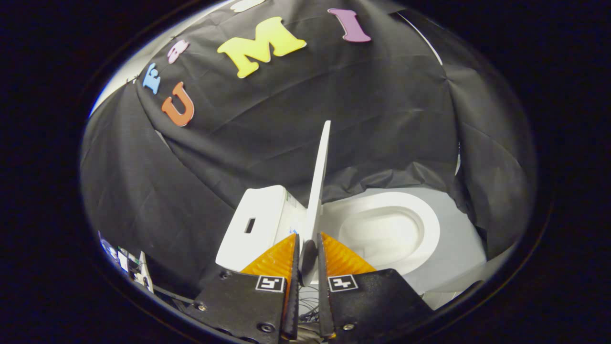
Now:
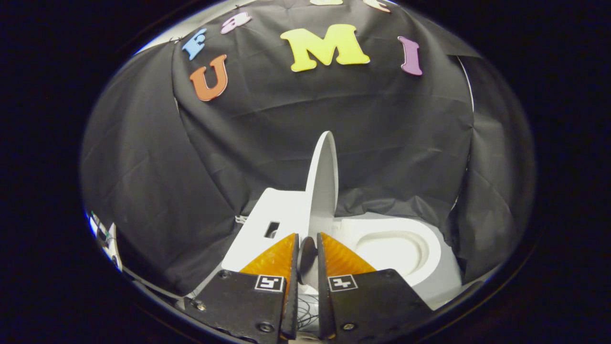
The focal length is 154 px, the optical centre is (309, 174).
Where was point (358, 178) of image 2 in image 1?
[345, 156]
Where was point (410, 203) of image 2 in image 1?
[410, 171]
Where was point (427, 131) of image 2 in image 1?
[399, 93]
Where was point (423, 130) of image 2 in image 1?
[394, 93]
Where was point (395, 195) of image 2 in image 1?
[391, 166]
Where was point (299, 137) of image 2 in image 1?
[273, 134]
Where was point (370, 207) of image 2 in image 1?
[369, 183]
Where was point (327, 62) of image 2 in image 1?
[267, 59]
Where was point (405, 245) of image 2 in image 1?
[399, 222]
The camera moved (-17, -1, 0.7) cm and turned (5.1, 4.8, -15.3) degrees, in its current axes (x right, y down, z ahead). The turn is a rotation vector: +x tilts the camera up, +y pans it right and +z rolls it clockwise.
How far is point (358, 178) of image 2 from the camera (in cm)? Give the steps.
Same point in image 1: (345, 156)
Lens distortion: small
Corrected for the turn = (345, 156) rotated by (-5.1, -4.8, 15.3) degrees = (333, 178)
Disparity in x = 333 - 358 = -25 px
Pixels from centre = 333 - 309 = 24 px
Depth = (focal length * move right - pixels from centre * move ahead) / disparity = (154 * (-17) - 24 * 0.7) / (-25) = (-2618 - 16.8) / (-25) = -2634.8 / (-25) = 105.4 cm
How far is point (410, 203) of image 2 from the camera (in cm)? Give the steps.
Same point in image 1: (410, 171)
Lens distortion: too large to triangulate
Depth by eye: about 102.8 cm
